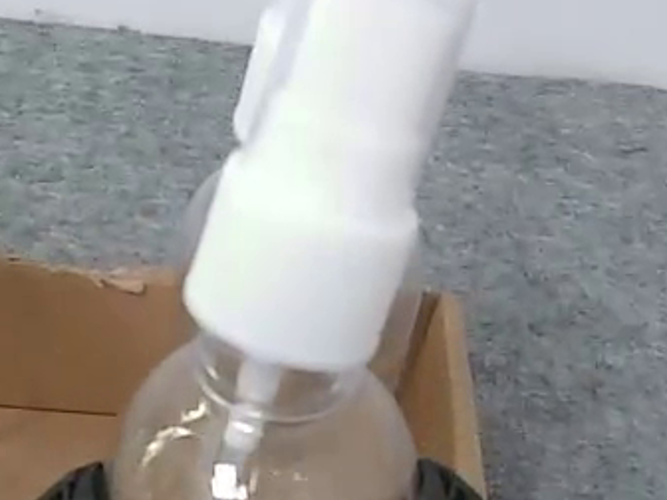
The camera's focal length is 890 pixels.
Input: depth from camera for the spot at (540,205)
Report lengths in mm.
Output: Around 390 millimetres.
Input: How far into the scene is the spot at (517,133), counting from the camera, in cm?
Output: About 42.5 centimetres.
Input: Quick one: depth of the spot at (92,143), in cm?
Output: About 39.4 centimetres from the camera.
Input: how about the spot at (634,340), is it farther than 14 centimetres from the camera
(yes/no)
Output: yes
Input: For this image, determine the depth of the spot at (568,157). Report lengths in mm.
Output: Around 411 millimetres.
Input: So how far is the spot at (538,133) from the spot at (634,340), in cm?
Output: My estimate is 12.5 centimetres.
